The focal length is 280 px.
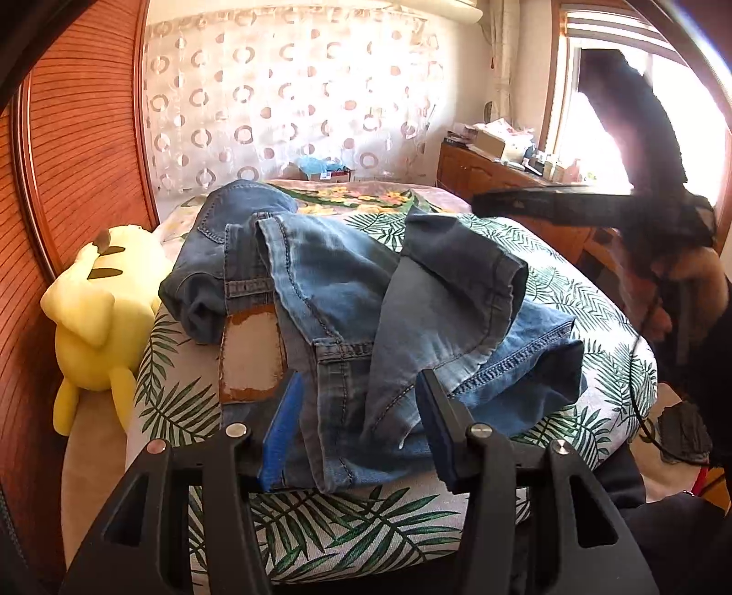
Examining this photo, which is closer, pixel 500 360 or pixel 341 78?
pixel 500 360

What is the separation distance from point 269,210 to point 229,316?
0.19 meters

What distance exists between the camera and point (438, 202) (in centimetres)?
133.0

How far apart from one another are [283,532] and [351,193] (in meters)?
1.37

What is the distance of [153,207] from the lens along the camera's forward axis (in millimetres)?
950

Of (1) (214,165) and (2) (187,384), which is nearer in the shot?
(2) (187,384)

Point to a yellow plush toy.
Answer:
[96, 321]

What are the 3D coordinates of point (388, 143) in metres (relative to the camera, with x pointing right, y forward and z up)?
(0.221, 1.861, 1.223)

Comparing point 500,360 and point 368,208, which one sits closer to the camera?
point 500,360

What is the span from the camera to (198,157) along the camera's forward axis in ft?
5.06

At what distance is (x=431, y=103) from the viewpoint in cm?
170.4

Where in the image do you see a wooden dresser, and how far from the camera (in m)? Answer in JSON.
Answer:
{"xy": [494, 174], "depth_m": 1.549}

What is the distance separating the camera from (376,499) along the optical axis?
15.1cm

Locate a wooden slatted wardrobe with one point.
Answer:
(69,160)

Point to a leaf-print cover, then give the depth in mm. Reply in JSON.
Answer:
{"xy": [320, 522], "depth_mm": 136}

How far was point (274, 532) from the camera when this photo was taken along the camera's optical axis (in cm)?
12.7

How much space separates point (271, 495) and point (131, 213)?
110.2cm

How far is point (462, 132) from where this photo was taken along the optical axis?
1.77m

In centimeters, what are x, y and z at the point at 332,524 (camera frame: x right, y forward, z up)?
(-1.6, 13.6, -13.2)

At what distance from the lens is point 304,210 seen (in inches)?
44.19

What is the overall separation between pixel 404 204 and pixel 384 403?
1258 mm
